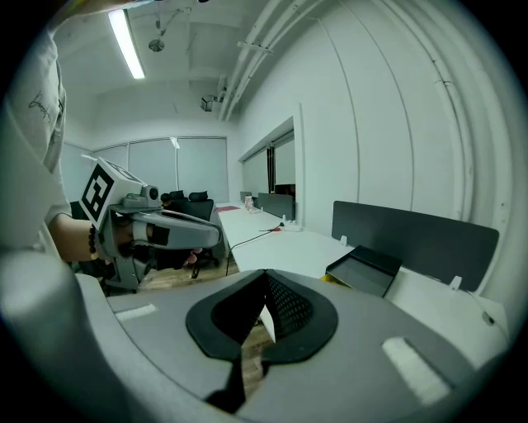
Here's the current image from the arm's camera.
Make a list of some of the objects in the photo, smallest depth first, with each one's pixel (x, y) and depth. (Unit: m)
- black desk divider: [279, 205], 1.304 m
- black office chair: [198, 205], 1.914 m
- black office chair: [177, 199], 2.234 m

